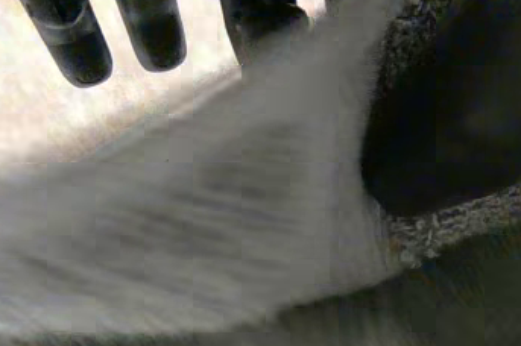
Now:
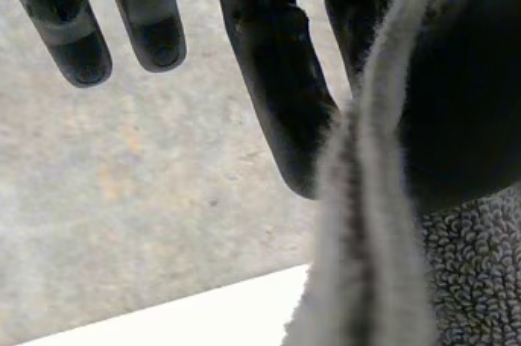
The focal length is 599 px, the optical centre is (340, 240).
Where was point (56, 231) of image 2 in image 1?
out of view
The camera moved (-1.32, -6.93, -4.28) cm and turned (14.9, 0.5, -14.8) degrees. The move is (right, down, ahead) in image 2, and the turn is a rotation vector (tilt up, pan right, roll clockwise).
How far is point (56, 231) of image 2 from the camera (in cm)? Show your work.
Same point in image 1: out of view, so can't triangulate
Depth by eye: about 65.7 cm
